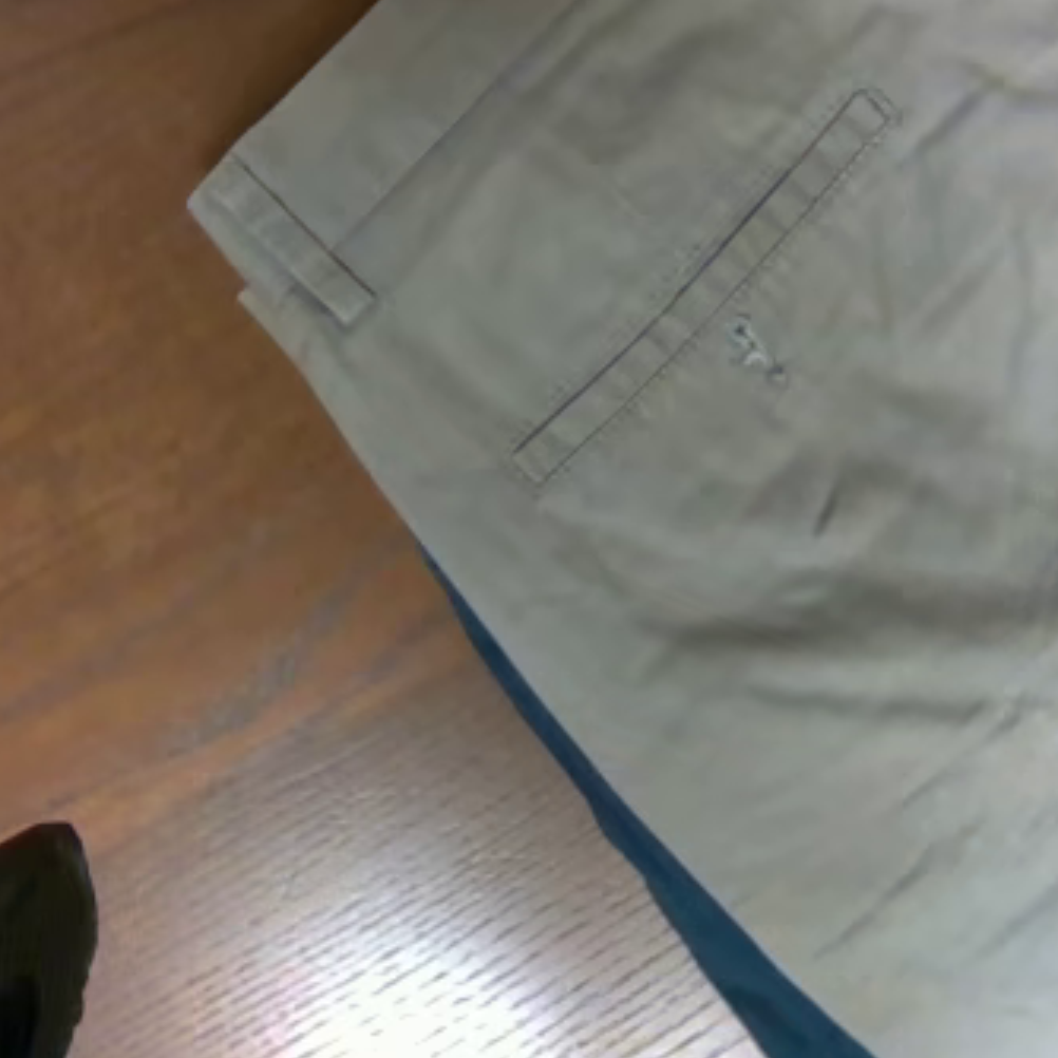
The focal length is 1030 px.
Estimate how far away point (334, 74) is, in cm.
26.0
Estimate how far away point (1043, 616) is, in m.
0.287
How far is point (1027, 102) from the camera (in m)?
0.268
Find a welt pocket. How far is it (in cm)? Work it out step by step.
Position in the image: (771, 220)
Edges: (525, 475), (885, 100)
Apparent span = √((885 − 525)² + (475 − 100)²) = 520 px
True span ≈ 13.7 cm
Depth = focal length × true span ÷ apparent span = 1030 × 13.7 ÷ 520 = 27.1 cm
